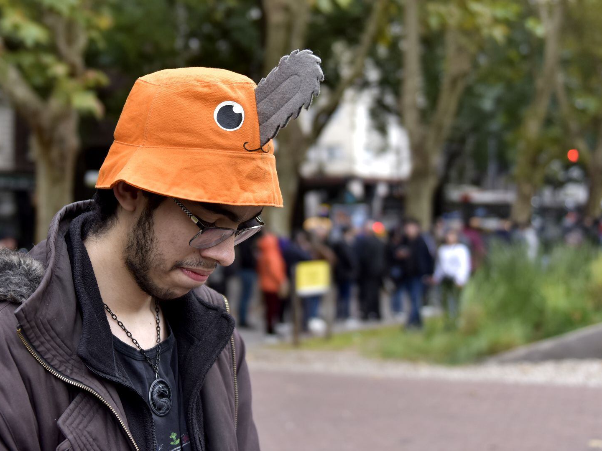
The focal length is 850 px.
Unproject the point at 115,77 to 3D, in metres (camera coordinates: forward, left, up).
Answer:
(29.91, 6.56, 5.23)

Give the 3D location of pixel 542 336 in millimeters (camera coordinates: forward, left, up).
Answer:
(10638, -3015, -1391)

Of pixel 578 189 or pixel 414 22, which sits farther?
pixel 578 189

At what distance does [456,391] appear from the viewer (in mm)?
8750

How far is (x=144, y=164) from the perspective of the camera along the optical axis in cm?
176

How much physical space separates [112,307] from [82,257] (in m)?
0.14

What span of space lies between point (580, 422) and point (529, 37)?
72.9 feet

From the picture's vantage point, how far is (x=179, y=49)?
22.8 metres

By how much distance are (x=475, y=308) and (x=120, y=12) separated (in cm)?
1328

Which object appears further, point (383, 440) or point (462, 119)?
point (462, 119)

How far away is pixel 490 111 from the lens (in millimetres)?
32381

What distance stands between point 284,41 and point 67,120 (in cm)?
447

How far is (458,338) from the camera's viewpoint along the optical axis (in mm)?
10840

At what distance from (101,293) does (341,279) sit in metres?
13.7

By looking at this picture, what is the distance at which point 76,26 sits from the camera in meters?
12.2

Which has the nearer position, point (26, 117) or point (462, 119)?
point (26, 117)

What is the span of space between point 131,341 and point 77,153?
28.0 m

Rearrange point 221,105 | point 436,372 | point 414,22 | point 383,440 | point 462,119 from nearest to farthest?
point 221,105 → point 383,440 → point 436,372 → point 414,22 → point 462,119

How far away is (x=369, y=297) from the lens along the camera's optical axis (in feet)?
52.8

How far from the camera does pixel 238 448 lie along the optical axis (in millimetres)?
2161

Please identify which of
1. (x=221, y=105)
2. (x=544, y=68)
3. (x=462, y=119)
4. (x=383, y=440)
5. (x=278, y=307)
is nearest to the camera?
(x=221, y=105)

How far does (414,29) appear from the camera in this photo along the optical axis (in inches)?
708

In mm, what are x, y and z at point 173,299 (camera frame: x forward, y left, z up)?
(2126, 319, -186)
